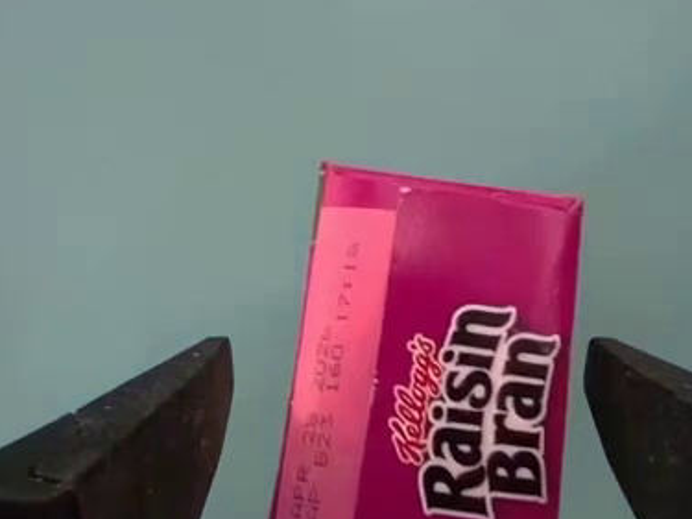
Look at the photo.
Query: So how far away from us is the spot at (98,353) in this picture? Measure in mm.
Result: 202 mm
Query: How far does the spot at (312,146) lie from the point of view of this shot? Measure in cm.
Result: 21.7 cm
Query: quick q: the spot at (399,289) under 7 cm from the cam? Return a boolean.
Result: False
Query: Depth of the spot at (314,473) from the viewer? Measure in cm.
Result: 8.2 cm
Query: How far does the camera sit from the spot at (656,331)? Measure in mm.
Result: 208 mm
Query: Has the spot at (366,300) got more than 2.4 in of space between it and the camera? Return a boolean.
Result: True
